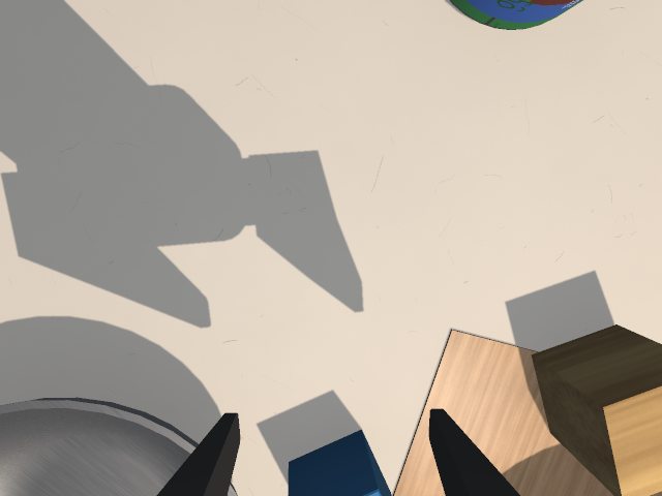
Operator: What's the depth to the cube at pixel x=607, y=406? Reply in plain English.
Robot: Roughly 5.5 in from the viewpoint.
Operator: Between the cube at pixel x=607, y=406 and the spot at pixel x=58, y=243, how far is it? Reply in plain English.
Robot: 8.5 in or so.
Operator: distance from the spot at pixel x=617, y=380 to the spot at pixel x=333, y=479? Reply in plain English.
Robot: I get 4.6 in.
Operator: What distance is the spot at pixel x=333, y=479 from the camera at? Reply in plain English.
Robot: Depth: 6.3 in.
